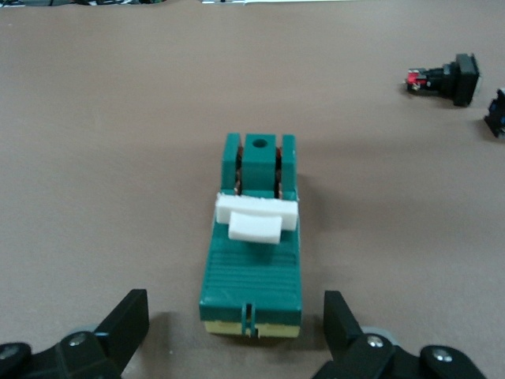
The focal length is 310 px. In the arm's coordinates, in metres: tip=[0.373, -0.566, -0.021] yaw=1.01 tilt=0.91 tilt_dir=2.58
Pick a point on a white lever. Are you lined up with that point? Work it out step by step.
White lever: at (257, 219)
Where the gripper would land if it went straight down: (235, 308)
Error right in the image ≈ 0.012 m
Error up in the image ≈ 0.016 m
Image right, in the arm's axes = (cos(yaw), sin(yaw)) = (cos(1.01), sin(1.01)) = (0.532, 0.847)
Image up, in the arm's axes = (-sin(yaw), cos(yaw)) = (-0.847, 0.532)
Move = error right * image right + error up * image up = 0.012 * (0.532, 0.847) + 0.016 * (-0.847, 0.532) = (-0.007, 0.019) m
New position = tip + move = (0.373, -0.566) + (-0.007, 0.019) = (0.366, -0.547) m
Length of the move = sqrt((-0.007)^2 + 0.019^2) = 0.02025 m
Lined up (within 0.02 m)? 0.02025 >= 0.02, so no
